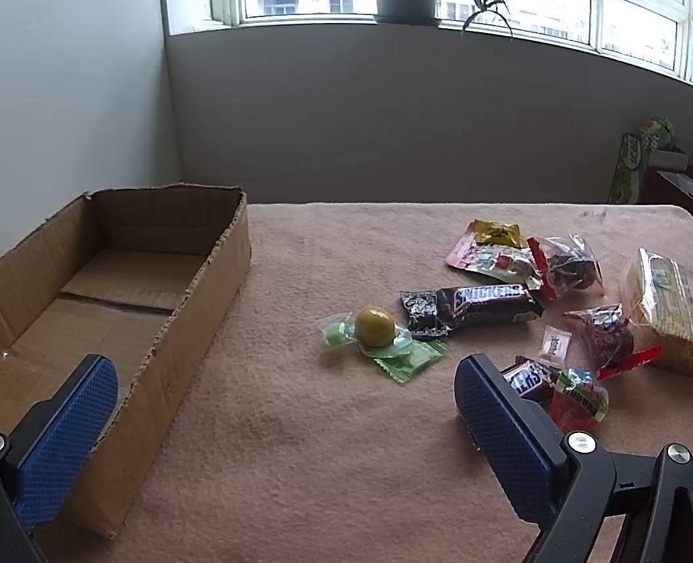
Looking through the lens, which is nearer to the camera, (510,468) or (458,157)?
(510,468)

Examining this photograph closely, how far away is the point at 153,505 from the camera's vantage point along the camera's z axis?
0.158m

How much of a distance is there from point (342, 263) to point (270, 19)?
4.390 feet

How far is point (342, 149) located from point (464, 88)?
29.5 centimetres

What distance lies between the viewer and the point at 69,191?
383 mm

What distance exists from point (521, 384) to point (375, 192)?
70.8cm

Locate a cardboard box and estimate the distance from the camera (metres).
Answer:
(137, 303), 0.275 metres

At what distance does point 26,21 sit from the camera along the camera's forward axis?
0.245 meters

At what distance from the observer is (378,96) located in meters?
0.751

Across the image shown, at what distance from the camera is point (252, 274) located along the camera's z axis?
32.0 centimetres

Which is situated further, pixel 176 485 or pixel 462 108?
pixel 462 108

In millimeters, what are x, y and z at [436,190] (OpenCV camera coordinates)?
(207, -200, 883)

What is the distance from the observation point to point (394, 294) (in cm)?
30.6

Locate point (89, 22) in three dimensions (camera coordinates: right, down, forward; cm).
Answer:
(-32.7, -33.6, 36.6)

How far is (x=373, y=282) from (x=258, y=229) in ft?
0.428

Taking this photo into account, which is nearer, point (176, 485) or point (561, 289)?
point (176, 485)

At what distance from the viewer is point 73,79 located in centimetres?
35.7

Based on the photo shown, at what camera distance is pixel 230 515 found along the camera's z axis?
6.34 inches
